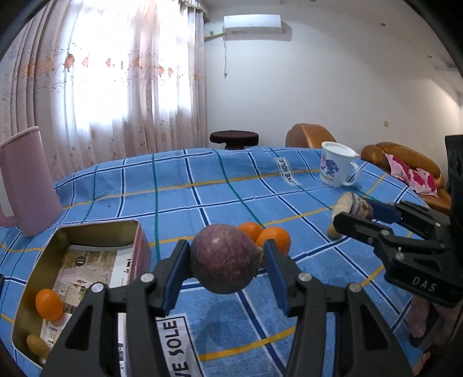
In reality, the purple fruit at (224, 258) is 4.7 cm wide.
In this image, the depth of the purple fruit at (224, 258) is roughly 9.8 cm.
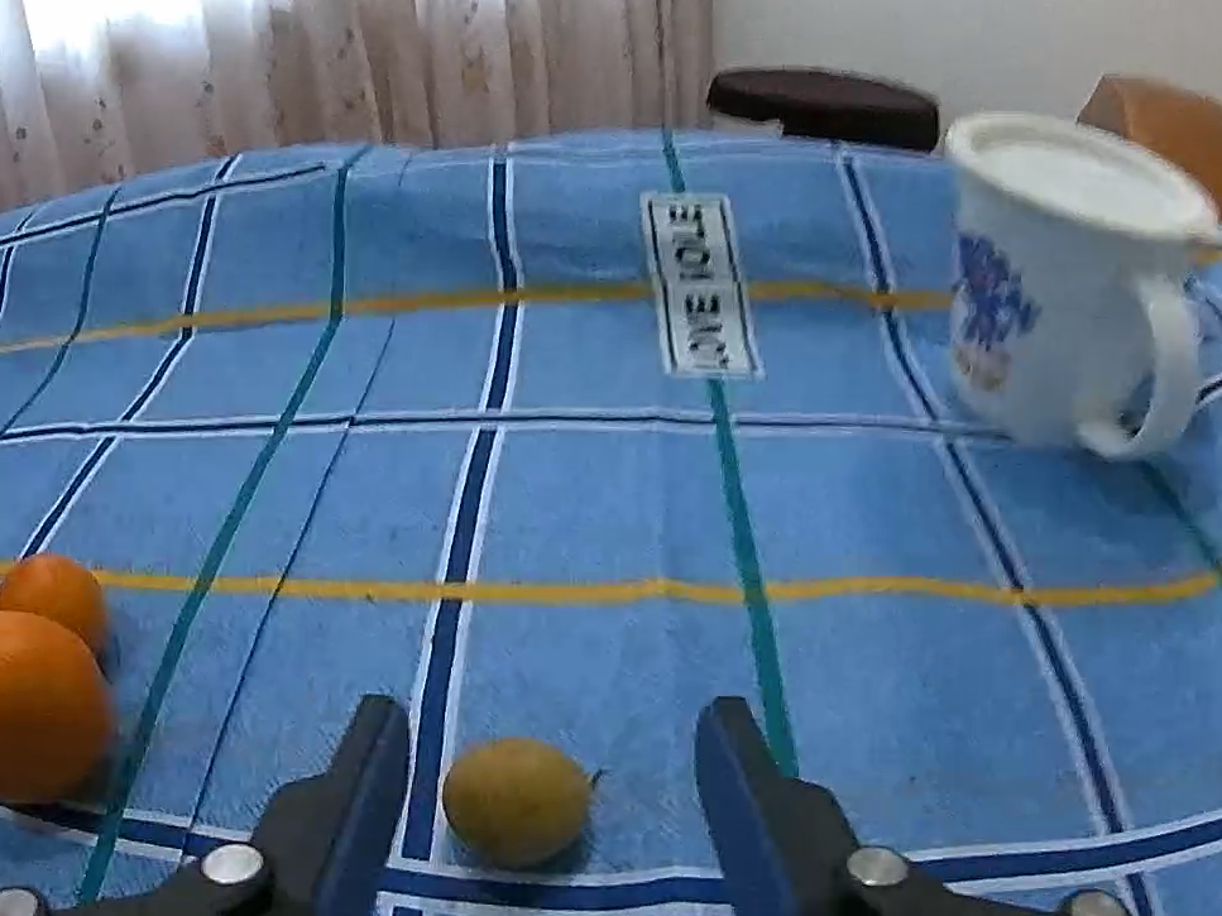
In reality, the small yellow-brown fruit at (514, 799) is 2.8 cm wide.
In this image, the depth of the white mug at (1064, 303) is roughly 19.2 cm.
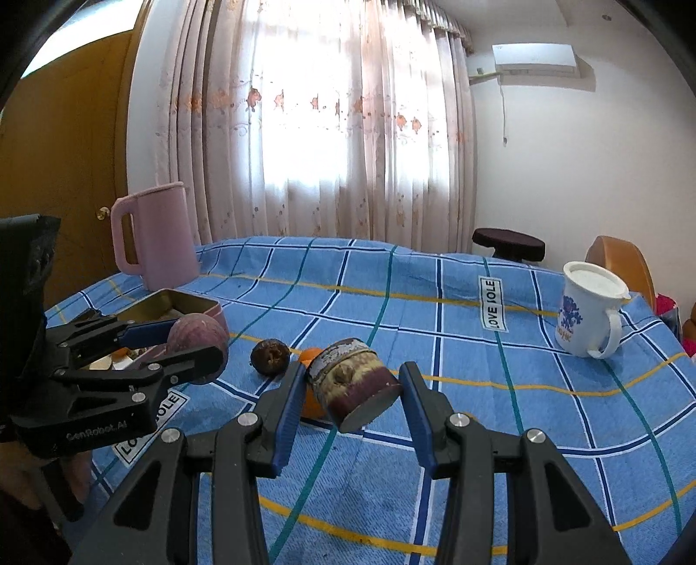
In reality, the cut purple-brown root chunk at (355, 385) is 3.1 cm wide.
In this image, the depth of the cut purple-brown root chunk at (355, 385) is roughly 9.8 cm.
